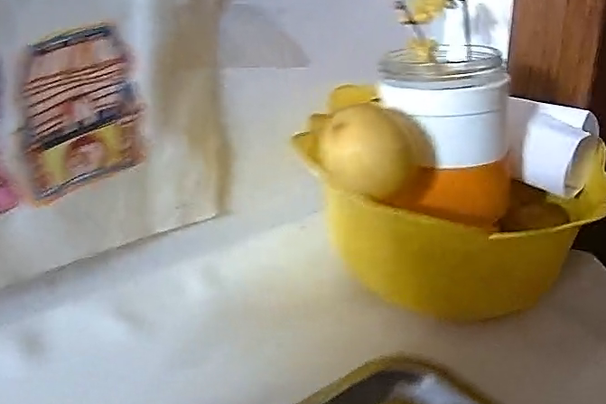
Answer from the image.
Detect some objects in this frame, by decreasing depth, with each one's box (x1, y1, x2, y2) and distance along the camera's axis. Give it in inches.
- brown kiwi: [499, 201, 571, 232], 16.5 in
- white paper roll: [508, 98, 601, 198], 15.2 in
- glass jar: [378, 45, 510, 229], 14.0 in
- yellow round fruit: [317, 104, 418, 199], 13.8 in

